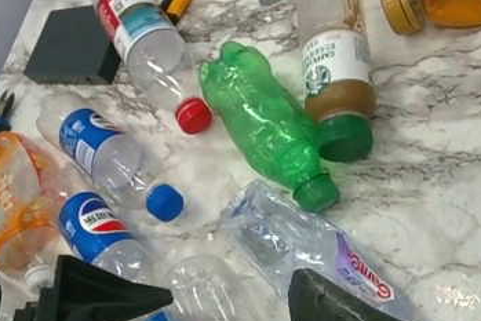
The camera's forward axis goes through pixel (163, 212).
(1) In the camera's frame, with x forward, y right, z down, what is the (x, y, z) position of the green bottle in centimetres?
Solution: (41.3, 8.2, -6.4)
